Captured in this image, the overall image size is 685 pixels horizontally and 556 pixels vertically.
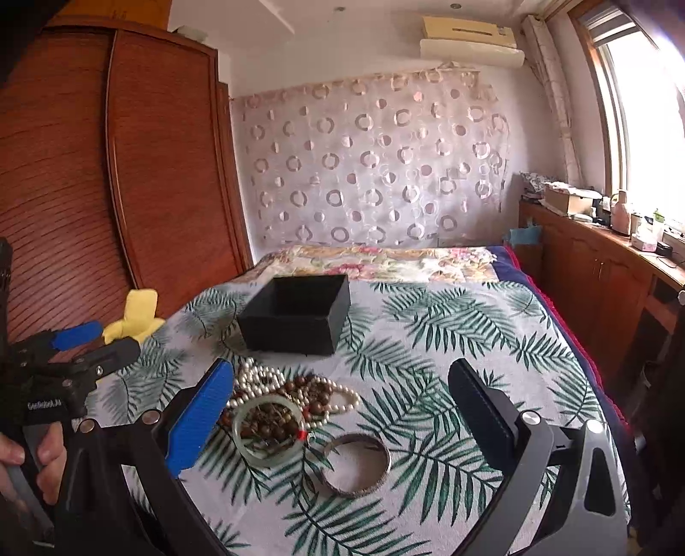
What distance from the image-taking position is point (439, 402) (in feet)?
0.782

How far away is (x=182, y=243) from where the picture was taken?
40.63 inches

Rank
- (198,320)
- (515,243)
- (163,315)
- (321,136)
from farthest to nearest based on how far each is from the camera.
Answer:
(321,136) → (515,243) → (163,315) → (198,320)

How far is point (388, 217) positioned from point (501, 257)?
3.566 feet

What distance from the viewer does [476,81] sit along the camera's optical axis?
4.634 feet

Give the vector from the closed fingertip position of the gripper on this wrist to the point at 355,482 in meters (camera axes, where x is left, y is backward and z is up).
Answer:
(-0.011, -0.046, -0.124)

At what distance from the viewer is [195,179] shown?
3.499 ft

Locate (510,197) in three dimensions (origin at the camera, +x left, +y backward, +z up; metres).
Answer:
(-1.416, -1.781, 0.769)

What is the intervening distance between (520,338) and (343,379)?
24.5cm

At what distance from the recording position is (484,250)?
136.3 cm

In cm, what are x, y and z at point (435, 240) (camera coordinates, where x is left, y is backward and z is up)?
(-80.2, -211.5, 41.6)

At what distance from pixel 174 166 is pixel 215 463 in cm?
120.1

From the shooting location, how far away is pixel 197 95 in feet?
3.054

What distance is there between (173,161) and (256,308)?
1025mm

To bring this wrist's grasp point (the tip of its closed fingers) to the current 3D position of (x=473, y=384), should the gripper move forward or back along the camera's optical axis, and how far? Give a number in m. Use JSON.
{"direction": "back", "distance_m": 0.045}

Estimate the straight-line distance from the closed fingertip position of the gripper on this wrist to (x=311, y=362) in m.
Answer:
0.207

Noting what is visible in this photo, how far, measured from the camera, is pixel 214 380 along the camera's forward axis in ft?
0.301

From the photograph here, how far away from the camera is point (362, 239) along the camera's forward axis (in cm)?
225.1

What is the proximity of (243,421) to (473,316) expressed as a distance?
0.337 meters

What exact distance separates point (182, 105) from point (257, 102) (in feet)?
4.184

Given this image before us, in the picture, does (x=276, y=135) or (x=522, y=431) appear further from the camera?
(x=276, y=135)

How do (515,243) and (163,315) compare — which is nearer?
(163,315)

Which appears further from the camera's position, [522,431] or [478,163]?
[478,163]

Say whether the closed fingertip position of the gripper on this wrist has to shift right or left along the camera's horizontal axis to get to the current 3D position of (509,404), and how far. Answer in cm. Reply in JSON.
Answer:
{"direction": "right", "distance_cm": 5.5}

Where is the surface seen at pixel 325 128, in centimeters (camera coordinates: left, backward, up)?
(12.9, -188.2, 132.9)

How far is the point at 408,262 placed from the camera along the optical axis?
1.335m

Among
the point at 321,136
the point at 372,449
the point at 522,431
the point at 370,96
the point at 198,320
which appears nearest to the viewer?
the point at 522,431
